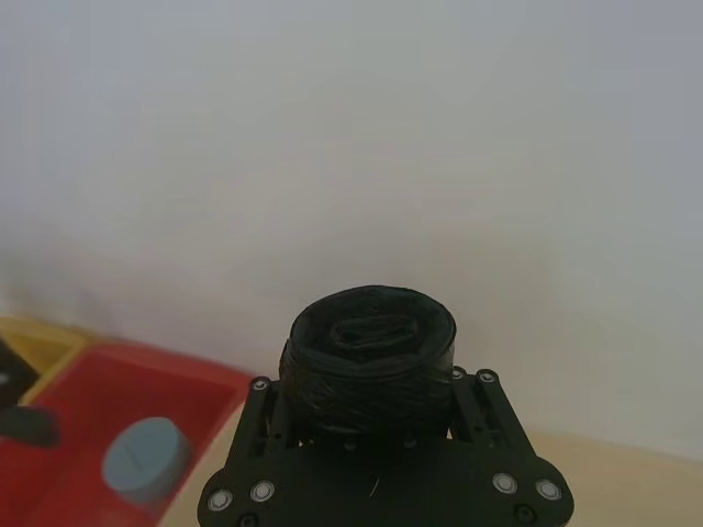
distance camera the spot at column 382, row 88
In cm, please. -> ~16.2 centimetres.
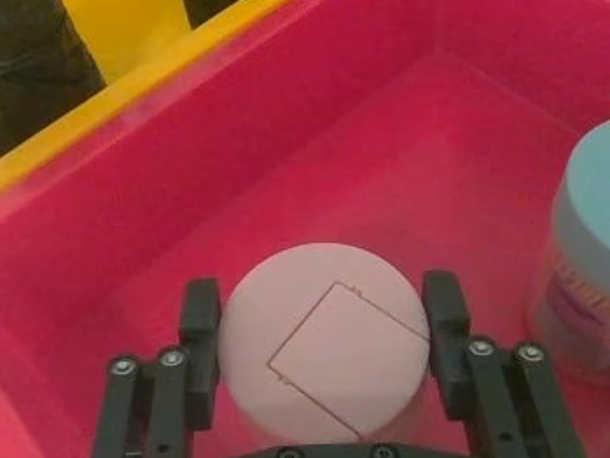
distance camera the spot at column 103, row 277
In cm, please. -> ~25.0 centimetres.
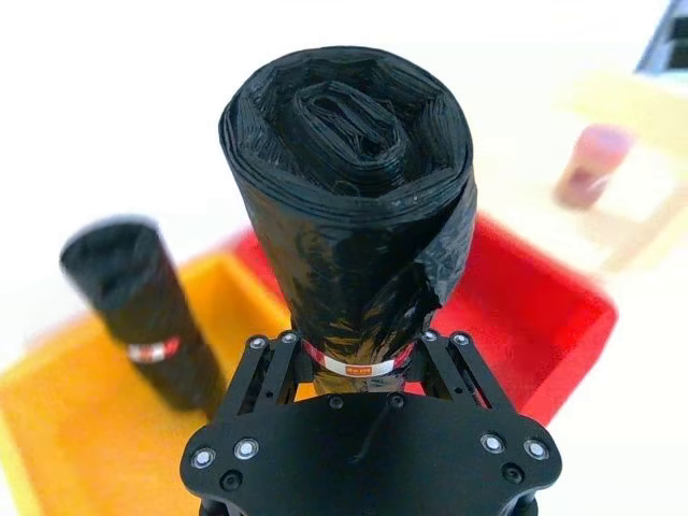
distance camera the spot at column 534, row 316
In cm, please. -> ~35.6 centimetres.
